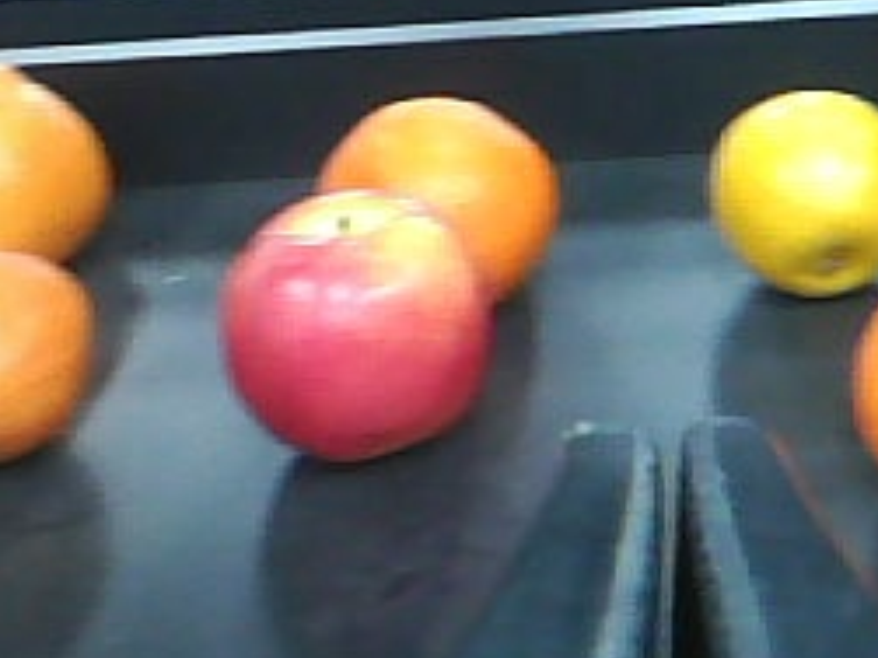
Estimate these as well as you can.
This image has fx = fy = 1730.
narrower than 200 mm, the brighter red apple near 358,313? Return JSON. Answer: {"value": true}
In this picture, how far from the camera is the brighter red apple near 358,313 in millimeters? Return JSON. Answer: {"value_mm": 590}
